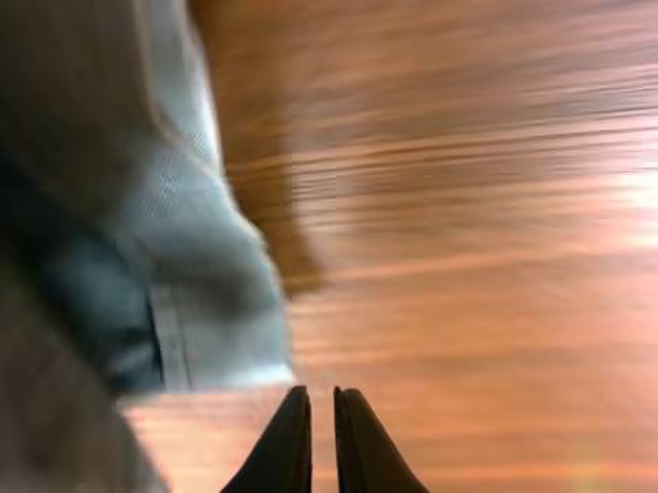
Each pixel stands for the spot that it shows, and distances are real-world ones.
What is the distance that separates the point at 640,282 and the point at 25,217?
153 mm

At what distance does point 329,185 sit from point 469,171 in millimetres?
31

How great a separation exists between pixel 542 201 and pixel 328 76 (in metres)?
0.054

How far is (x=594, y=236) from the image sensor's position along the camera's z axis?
101 mm

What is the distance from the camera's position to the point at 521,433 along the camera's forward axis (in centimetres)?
15.2

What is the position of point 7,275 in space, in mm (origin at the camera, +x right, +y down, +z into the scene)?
(-83, 8, 115)

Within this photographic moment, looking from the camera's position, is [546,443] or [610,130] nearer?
[610,130]

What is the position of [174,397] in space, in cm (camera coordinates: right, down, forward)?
(-5.6, 5.5, 16.1)

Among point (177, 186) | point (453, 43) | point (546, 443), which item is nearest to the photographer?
point (453, 43)

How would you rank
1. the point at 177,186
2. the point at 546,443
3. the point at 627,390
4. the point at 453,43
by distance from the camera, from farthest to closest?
1. the point at 546,443
2. the point at 627,390
3. the point at 177,186
4. the point at 453,43

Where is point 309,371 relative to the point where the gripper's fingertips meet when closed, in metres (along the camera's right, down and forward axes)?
(-0.007, 0.006, 0.049)

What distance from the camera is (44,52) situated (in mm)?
85

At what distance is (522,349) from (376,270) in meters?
0.051

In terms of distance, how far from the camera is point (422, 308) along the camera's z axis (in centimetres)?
12.1

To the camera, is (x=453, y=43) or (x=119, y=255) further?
(x=119, y=255)

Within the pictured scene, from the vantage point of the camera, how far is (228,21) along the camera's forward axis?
82 millimetres

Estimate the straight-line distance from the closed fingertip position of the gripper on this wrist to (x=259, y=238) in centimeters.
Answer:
4.4

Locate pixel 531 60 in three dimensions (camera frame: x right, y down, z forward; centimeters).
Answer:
(3.7, -3.4, 8.0)

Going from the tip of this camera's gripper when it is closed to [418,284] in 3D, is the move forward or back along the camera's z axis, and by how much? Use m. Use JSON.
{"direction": "forward", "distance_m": 0.021}

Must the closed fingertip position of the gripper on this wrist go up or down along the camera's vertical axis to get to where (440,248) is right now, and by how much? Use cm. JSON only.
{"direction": "up", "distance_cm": 3.4}

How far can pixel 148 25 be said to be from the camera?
81 millimetres

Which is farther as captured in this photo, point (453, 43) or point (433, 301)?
point (433, 301)

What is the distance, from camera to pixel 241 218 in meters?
0.108

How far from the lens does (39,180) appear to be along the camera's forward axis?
0.338ft

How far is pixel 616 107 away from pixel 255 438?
6.31 inches

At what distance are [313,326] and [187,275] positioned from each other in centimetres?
3.9

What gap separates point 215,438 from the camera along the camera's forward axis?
0.580ft
